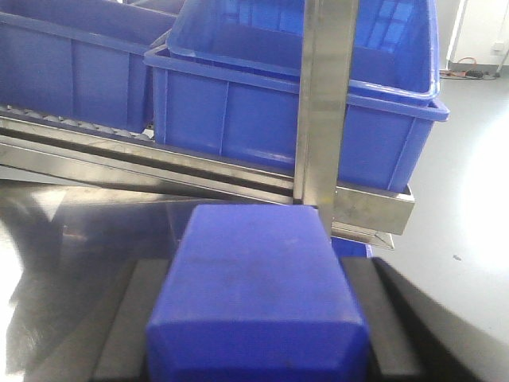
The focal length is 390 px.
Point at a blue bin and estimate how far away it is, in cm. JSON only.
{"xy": [71, 57], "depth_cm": 69.0}
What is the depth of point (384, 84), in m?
0.812
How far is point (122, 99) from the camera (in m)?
0.724
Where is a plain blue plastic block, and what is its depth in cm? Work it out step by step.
Position in the image: (257, 304)
Endpoints: (161, 293), (351, 293)
Span in pixels = 351 - 161 = 190 px
Real span ≈ 3.9 cm
Depth = focal length × real span / span in pixels = 390 × 3.9 / 190 = 8.0 cm
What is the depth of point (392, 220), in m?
0.649
